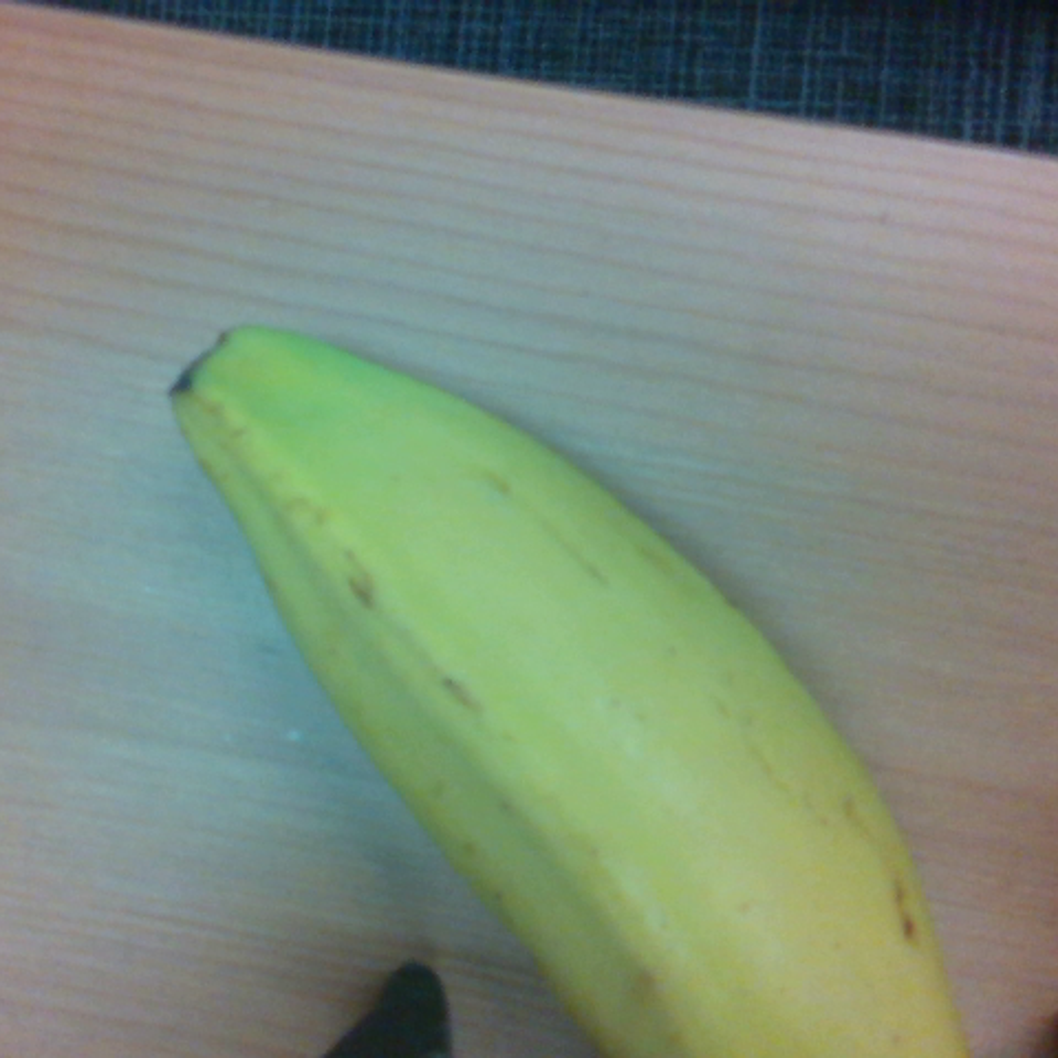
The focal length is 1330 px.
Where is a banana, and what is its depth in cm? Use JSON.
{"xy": [569, 728], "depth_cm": 11.1}
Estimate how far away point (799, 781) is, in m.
0.115
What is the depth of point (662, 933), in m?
0.107
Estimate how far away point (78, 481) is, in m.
0.153
